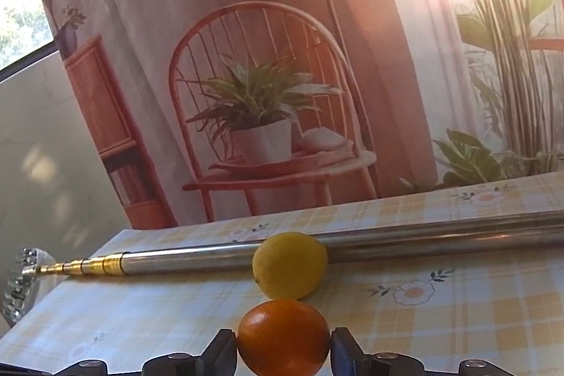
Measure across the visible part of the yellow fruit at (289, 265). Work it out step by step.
Actual span: about 5.8 cm
Edge pixels: (252, 264), (326, 267)
Apparent span = sqrt((326 - 252)^2 + (267 - 264)^2) = 74 px
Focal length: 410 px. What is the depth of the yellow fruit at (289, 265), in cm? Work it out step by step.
Distance = focal length * actual span / apparent span = 410 * 5.8 / 74 = 32.1 cm
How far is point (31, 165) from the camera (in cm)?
116.2
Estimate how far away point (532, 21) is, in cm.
47.5
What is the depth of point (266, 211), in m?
0.906
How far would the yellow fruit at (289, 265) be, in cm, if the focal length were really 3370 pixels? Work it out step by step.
Distance = focal length * actual span / apparent span = 3370 * 5.8 / 74 = 264.1 cm
